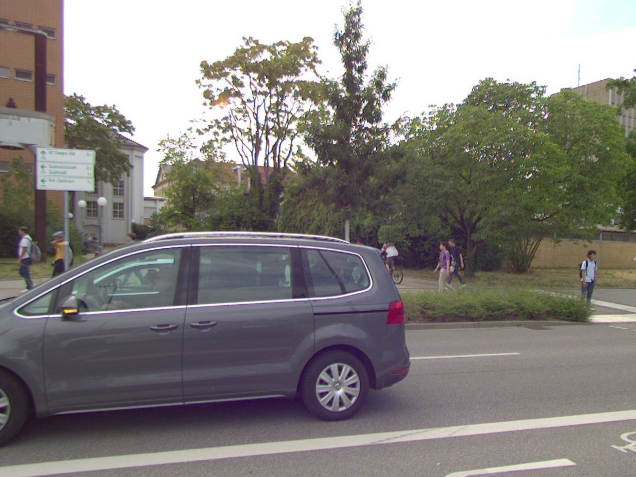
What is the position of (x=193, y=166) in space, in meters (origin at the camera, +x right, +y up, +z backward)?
(-11.16, 6.15, -49.32)

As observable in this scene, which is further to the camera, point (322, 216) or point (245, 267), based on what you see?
point (322, 216)

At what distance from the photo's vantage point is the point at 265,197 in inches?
1700

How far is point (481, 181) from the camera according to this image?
19.5 meters

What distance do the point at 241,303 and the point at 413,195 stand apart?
17664 millimetres

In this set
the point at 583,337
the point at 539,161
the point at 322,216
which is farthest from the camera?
the point at 322,216

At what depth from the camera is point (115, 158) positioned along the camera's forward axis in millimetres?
72742

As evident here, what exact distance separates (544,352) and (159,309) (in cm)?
640

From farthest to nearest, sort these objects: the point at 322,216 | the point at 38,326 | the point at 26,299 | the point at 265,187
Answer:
1. the point at 265,187
2. the point at 322,216
3. the point at 26,299
4. the point at 38,326

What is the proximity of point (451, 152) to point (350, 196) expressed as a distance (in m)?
9.03

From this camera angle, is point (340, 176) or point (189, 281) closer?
point (189, 281)

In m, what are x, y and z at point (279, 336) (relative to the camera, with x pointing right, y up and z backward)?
(-0.34, -0.84, -4.82)

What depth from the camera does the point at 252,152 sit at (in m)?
44.9

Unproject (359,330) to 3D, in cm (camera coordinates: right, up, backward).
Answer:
(40, -84, -507)

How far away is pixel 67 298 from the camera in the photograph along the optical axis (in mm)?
4502

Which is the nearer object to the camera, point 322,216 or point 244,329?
point 244,329

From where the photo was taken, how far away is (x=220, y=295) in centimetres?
482

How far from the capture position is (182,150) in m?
49.0

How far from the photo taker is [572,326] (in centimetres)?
1171

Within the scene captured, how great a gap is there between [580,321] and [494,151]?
361 inches

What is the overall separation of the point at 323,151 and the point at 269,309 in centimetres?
703

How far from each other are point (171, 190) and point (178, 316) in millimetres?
45607

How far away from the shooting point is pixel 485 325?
38.7ft
